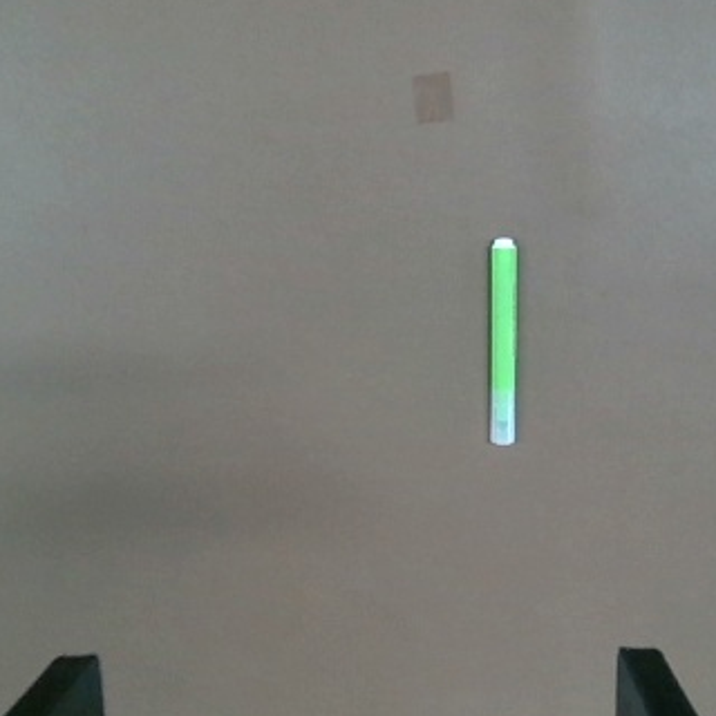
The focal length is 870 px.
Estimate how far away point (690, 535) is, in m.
0.58
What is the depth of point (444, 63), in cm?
53.7
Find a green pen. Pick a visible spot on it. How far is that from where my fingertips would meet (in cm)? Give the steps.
Where the fingertips would meet: pixel (364, 666), depth ≈ 16.4 cm
Green pen: pixel (504, 251), depth ≈ 54.8 cm
Ahead = object depth − fingertip depth = 54.8 − 16.4 = 38.4 cm
Right of the fingertips ≈ 6.4 cm
Down from the fingertips ≈ -11.7 cm
Distance = √(ahead² + right² + down²) = √(38.4² + 6.4² + (-11.7)²) = 40.6 cm
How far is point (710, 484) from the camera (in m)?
0.57
